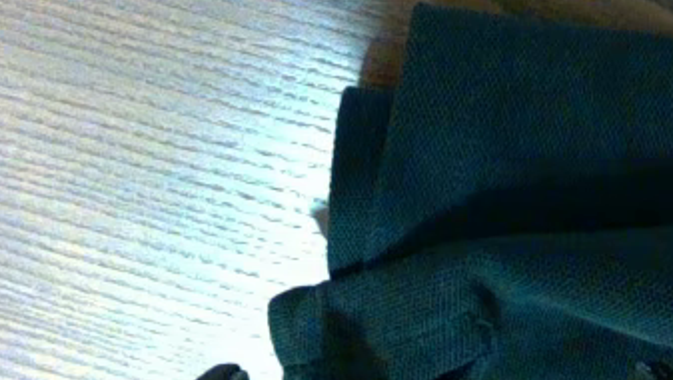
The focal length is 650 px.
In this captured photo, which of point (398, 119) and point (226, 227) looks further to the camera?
point (226, 227)

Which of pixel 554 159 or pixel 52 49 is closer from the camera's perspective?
pixel 554 159

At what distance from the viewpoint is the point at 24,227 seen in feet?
0.600

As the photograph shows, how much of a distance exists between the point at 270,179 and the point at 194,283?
38mm

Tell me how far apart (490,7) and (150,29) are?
0.077 meters

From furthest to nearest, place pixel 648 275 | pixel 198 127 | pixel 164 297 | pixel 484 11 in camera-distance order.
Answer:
1. pixel 164 297
2. pixel 198 127
3. pixel 484 11
4. pixel 648 275

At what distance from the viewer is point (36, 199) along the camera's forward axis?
179 millimetres

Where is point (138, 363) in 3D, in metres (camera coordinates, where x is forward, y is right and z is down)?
(0.193, -0.054, 0.048)

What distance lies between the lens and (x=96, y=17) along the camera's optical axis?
0.156m

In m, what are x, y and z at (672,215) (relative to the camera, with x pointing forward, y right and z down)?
(0.121, 0.067, 0.005)

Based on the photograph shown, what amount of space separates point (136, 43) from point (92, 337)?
85mm

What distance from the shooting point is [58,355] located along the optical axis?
0.198 meters

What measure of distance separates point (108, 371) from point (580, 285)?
13.9 centimetres

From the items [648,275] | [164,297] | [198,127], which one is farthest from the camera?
[164,297]

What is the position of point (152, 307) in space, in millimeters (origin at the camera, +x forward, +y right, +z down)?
(185, -48, 31)

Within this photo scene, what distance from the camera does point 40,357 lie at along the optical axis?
0.200 m

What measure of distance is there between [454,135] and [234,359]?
0.323 ft

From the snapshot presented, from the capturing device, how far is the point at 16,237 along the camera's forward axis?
7.28 inches

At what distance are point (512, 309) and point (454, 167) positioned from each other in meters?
0.031

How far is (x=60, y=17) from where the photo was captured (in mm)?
158

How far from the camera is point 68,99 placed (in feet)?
0.543

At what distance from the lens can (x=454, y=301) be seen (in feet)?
0.402

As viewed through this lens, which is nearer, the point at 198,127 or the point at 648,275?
the point at 648,275
